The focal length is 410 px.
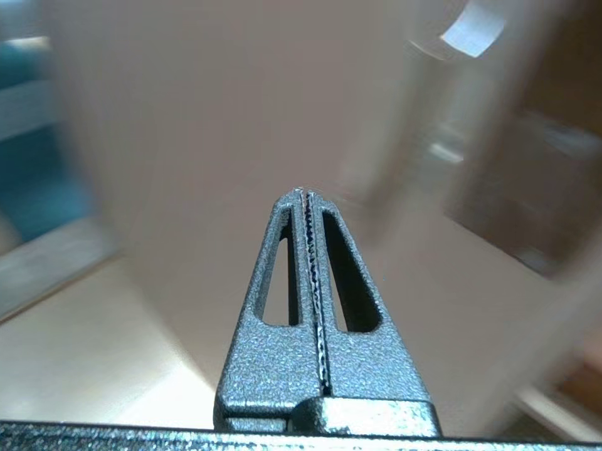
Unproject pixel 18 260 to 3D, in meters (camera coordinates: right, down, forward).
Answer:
(-0.921, 0.113, 1.229)

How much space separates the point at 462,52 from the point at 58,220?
1.526 meters

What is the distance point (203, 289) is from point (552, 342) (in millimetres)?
593

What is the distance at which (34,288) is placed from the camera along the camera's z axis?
3.813ft

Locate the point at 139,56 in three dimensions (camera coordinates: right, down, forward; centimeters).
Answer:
(-22.0, -23.0, 52.9)

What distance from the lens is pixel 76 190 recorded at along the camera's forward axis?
1507 mm

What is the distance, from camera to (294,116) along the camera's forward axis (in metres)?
0.343

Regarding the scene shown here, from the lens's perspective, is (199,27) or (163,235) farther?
(163,235)

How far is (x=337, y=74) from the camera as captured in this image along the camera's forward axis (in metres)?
0.288

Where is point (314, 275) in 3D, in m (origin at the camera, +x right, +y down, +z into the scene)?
(0.003, 0.011, 0.088)

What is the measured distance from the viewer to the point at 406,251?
31.2 centimetres

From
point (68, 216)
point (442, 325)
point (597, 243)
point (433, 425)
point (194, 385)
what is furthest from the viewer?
point (68, 216)

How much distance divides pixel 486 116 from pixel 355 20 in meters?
0.102

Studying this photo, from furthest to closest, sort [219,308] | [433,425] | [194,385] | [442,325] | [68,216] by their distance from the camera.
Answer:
[68,216], [194,385], [219,308], [442,325], [433,425]

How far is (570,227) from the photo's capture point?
21.1 centimetres

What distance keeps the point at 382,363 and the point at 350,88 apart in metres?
0.244

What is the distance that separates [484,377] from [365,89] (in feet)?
0.738

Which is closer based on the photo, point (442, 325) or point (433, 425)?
point (433, 425)

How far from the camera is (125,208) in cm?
96.0

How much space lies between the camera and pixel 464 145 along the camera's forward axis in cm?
23.7

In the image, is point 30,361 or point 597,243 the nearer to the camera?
point 597,243

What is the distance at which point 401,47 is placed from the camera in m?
0.241

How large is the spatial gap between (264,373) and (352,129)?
256mm
